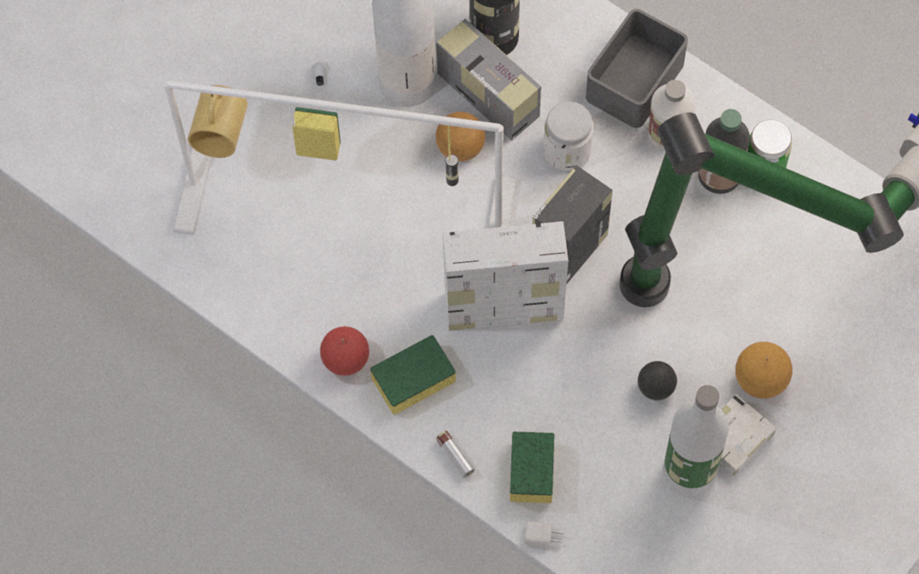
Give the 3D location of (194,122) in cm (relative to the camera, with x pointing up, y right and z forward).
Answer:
(23.0, -36.9, 320.2)

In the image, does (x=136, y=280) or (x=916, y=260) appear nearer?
(x=916, y=260)

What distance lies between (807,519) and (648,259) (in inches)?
16.87

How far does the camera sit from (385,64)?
3.394 m

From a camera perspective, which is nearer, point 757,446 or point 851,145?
point 757,446

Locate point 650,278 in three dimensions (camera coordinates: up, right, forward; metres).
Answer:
(0.013, 0.274, 3.291)

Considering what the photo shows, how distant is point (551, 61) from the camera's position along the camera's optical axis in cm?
352.1

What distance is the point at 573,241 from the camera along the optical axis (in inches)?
127.84

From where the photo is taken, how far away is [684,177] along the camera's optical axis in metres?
3.016

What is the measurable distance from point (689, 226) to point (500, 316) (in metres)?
0.326

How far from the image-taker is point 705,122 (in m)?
3.475

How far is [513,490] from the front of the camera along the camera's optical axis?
3.199m

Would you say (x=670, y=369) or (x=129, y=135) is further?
(x=129, y=135)

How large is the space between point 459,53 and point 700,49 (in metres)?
1.208

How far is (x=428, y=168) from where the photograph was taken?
3449 mm

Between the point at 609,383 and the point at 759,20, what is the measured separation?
4.787 ft

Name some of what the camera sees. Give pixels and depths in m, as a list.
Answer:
- battery (451, 171): 3.241 m
- box (744, 434): 3.243 m

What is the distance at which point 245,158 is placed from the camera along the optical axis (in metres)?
3.459
